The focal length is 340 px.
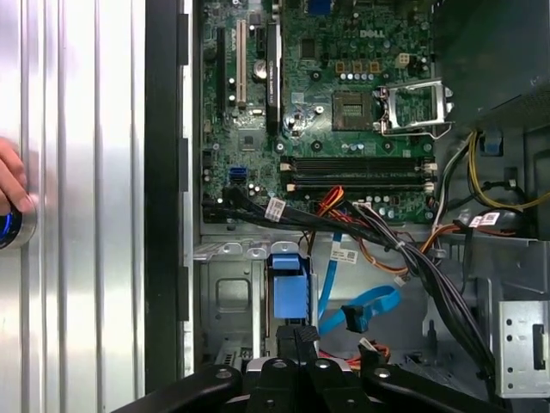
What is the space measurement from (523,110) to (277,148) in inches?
8.68

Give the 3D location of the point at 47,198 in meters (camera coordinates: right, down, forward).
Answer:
(-0.246, -0.013, 0.370)

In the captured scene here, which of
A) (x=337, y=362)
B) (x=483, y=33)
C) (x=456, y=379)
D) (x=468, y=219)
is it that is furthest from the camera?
(x=468, y=219)

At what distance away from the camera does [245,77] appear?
346 mm

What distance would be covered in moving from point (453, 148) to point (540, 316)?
0.688ft

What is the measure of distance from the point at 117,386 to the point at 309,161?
0.319m

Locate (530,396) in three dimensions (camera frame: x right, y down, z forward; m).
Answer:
(0.162, 0.117, 0.213)

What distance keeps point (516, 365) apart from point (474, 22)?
0.282 meters

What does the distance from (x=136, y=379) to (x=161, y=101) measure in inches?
12.23

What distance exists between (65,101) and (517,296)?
18.13 inches

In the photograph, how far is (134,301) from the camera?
0.370m

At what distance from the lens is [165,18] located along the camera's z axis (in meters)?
0.199

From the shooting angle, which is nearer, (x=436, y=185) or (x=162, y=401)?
(x=162, y=401)

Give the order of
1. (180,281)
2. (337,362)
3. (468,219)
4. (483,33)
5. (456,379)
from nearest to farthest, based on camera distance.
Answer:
(337,362), (180,281), (483,33), (456,379), (468,219)

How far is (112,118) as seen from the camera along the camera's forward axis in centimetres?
37.3

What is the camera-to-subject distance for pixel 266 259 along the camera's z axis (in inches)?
8.57

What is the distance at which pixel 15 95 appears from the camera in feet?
1.213

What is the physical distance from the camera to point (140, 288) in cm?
37.0

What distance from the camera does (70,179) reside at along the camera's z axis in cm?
37.0

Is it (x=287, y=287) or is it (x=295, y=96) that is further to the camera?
(x=295, y=96)

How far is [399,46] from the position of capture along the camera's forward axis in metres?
0.364

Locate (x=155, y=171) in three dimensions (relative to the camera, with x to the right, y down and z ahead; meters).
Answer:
(-0.068, -0.022, 0.197)

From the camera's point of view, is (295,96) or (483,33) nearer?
(483,33)
